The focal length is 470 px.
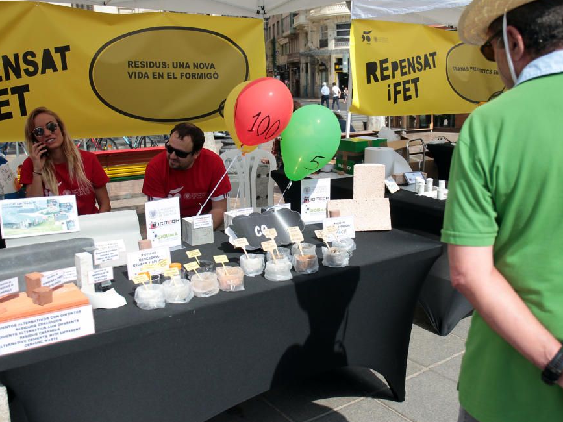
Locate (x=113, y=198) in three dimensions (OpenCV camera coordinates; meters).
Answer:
(-2.29, -0.17, 6.50)

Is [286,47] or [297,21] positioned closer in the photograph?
[297,21]

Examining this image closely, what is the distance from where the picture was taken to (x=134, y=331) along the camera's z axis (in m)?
1.40

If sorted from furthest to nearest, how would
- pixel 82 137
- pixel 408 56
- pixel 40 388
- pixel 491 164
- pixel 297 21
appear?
1. pixel 297 21
2. pixel 408 56
3. pixel 82 137
4. pixel 40 388
5. pixel 491 164

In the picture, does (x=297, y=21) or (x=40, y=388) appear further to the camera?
(x=297, y=21)

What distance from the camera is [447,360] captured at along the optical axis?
264 cm

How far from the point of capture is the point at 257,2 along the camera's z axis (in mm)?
3796

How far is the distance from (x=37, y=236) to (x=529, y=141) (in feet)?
5.52

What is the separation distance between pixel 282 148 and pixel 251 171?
1.75m

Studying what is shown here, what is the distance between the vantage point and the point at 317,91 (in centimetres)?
4184

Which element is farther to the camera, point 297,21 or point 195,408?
point 297,21

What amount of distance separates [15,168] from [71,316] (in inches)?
113

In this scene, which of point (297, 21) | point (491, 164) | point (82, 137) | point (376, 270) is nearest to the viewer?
point (491, 164)

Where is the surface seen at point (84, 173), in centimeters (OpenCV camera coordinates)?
(-122, -23, 296)

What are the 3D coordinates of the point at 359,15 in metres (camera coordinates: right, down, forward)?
(0.68, -1.72, 4.13)

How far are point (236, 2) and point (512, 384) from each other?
358 centimetres

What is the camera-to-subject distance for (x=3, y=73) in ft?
10.1

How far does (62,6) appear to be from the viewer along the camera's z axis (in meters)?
3.16

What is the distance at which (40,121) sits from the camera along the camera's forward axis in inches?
110

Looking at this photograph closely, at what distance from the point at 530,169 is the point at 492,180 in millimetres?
64

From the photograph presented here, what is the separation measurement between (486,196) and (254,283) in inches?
40.2

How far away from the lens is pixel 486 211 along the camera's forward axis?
874mm

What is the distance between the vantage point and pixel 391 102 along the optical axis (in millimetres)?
4496
